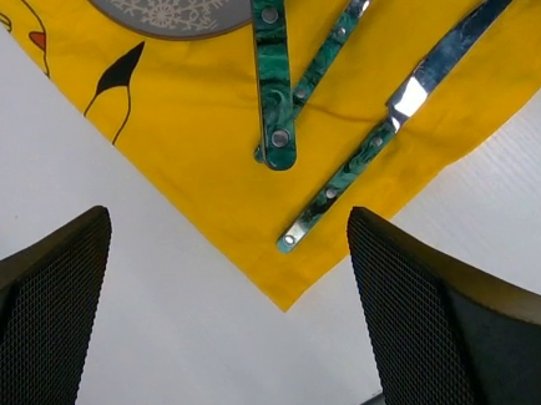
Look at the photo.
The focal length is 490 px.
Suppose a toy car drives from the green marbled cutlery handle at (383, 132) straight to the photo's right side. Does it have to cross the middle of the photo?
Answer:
No
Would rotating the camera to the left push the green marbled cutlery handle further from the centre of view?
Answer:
Yes
